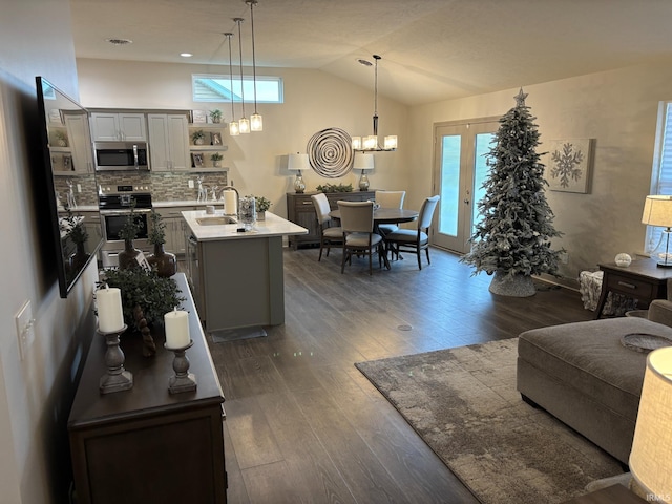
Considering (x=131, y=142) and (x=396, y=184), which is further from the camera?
(x=396, y=184)

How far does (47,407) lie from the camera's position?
1.73 meters

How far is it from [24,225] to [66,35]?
1.66 meters

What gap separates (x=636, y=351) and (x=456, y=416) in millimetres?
1062

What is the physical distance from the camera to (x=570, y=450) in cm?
271

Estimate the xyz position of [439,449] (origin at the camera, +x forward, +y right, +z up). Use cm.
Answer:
(273, 56, -107)

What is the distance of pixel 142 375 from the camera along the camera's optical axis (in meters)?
1.92

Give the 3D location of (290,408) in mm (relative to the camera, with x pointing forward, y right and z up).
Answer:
(3193, -289, -994)

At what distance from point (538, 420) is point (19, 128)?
2.97 meters

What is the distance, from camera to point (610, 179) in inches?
204

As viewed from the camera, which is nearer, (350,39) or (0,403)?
(0,403)

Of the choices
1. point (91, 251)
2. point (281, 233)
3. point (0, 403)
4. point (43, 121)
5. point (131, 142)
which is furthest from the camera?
point (131, 142)

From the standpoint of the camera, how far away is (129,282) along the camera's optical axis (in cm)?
221

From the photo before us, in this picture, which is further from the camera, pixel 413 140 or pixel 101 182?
pixel 413 140

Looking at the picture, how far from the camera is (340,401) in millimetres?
3279

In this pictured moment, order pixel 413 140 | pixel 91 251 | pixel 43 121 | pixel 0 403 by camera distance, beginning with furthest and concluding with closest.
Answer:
pixel 413 140
pixel 91 251
pixel 43 121
pixel 0 403

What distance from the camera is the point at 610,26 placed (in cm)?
425

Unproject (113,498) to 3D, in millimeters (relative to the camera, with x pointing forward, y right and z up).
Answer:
(1705, -751, -832)

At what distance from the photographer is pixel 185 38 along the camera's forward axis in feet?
19.5

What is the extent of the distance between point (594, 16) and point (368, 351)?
333 centimetres

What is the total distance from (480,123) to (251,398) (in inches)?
214

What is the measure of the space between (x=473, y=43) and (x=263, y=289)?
3.45 meters

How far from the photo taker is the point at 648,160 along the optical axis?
15.6 feet
